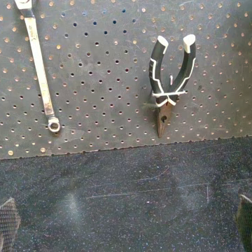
jaw tips to the wrench at (38, 63) forward along the gripper's axis: 23 cm
wrist-cam TCP alignment to the wrench at (38, 63): 13 cm left and 1 cm up
